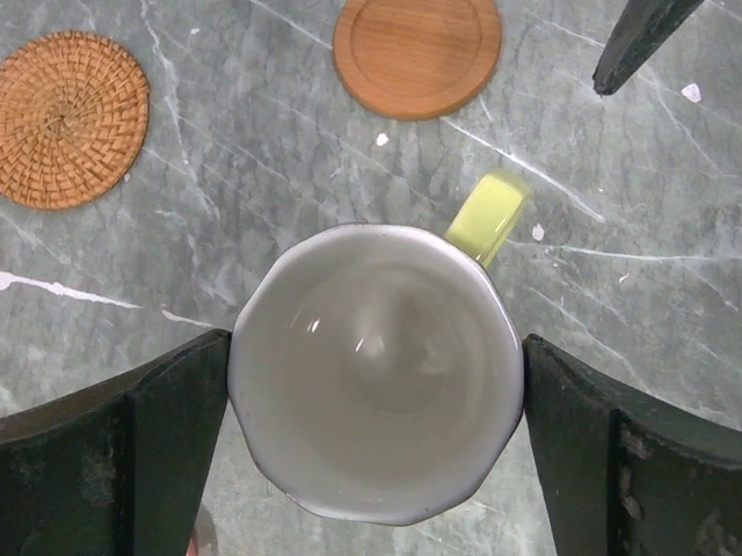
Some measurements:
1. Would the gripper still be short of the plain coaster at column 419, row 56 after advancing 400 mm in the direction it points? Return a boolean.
False
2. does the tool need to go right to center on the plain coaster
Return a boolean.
True
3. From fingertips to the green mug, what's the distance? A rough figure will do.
The fingertips are 15 mm from the green mug.
